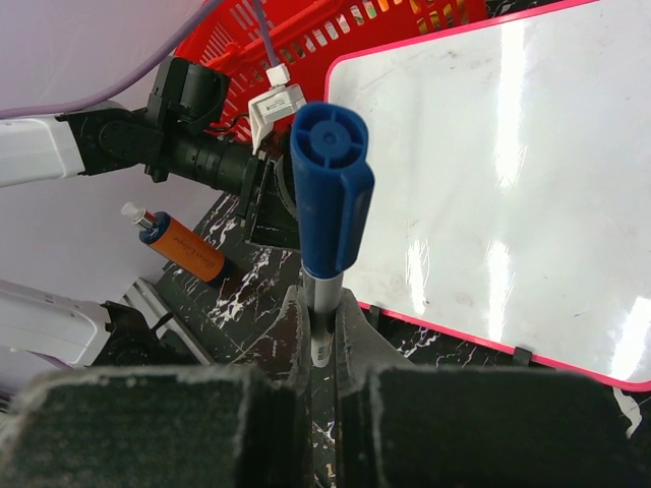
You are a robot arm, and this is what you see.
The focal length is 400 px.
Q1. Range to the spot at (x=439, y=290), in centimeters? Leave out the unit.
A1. 38.7

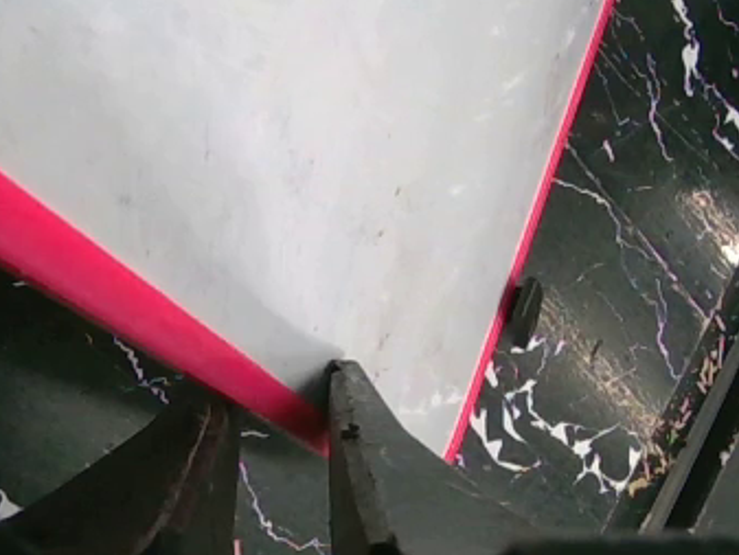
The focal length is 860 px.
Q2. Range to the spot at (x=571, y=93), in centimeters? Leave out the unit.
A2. 27.7

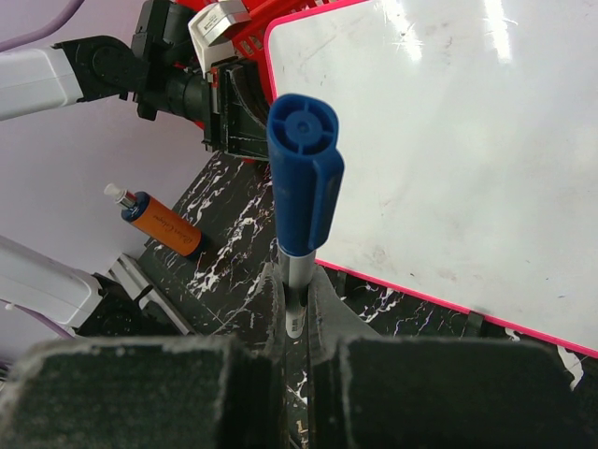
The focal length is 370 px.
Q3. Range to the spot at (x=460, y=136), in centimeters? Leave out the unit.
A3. 28.8

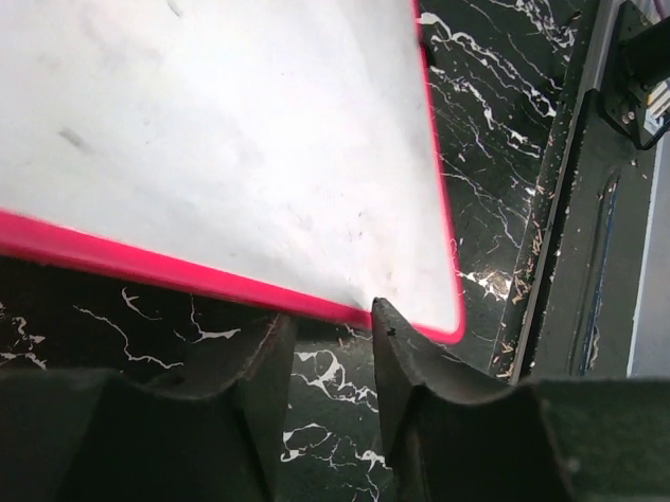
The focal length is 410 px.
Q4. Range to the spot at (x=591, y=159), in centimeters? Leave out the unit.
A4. 44.7

